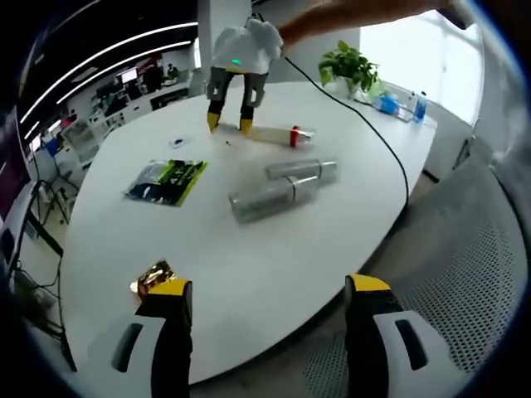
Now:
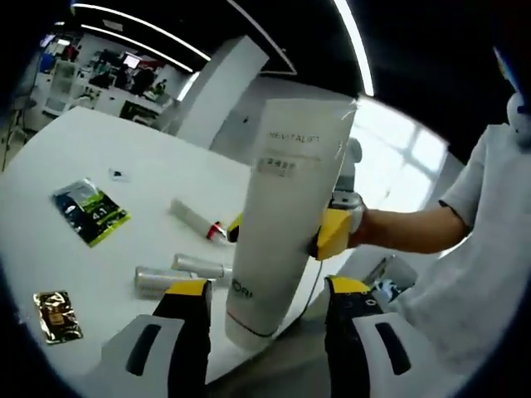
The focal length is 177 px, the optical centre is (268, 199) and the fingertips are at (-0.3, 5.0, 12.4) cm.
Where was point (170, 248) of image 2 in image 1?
[257, 166]
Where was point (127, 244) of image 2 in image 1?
[212, 185]
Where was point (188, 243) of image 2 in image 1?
[274, 155]
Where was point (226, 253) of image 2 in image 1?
[317, 151]
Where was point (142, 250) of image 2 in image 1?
[229, 182]
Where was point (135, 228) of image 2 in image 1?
[215, 170]
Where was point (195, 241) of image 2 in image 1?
[280, 151]
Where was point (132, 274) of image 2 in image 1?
[228, 205]
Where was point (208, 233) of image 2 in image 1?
[290, 140]
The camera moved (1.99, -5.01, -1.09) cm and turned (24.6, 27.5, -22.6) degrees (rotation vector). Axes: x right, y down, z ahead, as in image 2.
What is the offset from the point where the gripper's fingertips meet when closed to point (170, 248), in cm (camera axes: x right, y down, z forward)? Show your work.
Match in image 1: (257, 166)
Lens distortion: too large to triangulate
Depth ≈ 27.0 cm
Right of the camera ≈ -17.4 cm
Down from the camera ≈ 8.7 cm
Offset = (right, down, depth) − fingertips = (-17.4, 8.7, 27.0) − (-0.3, 5.0, 12.4) = (-17.1, 3.7, 14.6) cm
Between the fingers? no
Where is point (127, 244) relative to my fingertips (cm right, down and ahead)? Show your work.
Match in image 1: (212, 185)
Lens distortion: too large to triangulate
Depth ≈ 20.7 cm
Right of the camera ≈ -22.5 cm
Down from the camera ≈ 7.1 cm
Offset = (right, down, depth) − fingertips = (-22.5, 7.1, 20.7) − (-0.3, 5.0, 12.4) = (-22.2, 2.1, 8.3) cm
Between the fingers? no
